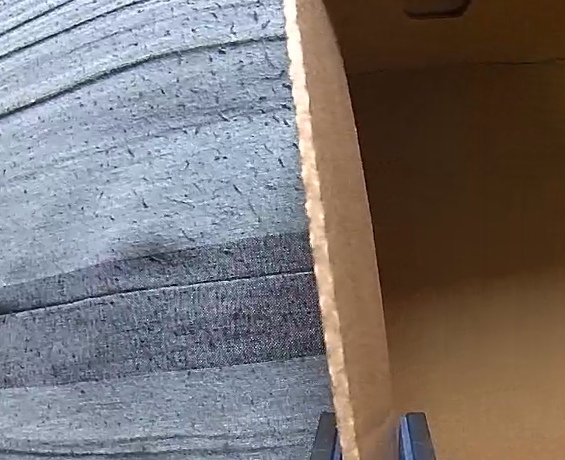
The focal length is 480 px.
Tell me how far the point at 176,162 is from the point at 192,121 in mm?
22

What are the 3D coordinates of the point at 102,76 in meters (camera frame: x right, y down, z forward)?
(-0.103, -0.088, 0.248)

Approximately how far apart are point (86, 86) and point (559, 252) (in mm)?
257

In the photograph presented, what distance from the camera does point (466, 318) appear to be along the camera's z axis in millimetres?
181

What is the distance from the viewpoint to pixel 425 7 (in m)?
0.174

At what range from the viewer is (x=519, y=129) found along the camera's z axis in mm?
197

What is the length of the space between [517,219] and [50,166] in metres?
0.235

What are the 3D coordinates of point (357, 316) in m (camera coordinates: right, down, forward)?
(0.015, 0.017, 0.095)

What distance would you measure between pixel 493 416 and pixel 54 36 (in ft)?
1.063

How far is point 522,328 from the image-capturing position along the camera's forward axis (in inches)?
6.95

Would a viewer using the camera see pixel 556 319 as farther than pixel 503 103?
No

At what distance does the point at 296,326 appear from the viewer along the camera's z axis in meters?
0.195

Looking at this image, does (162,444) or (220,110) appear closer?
(162,444)

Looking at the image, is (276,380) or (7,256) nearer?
(276,380)

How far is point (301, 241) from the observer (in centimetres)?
20.4

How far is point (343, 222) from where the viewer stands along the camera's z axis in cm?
10.0

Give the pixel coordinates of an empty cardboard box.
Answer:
[330, 235]

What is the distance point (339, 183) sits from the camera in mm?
102
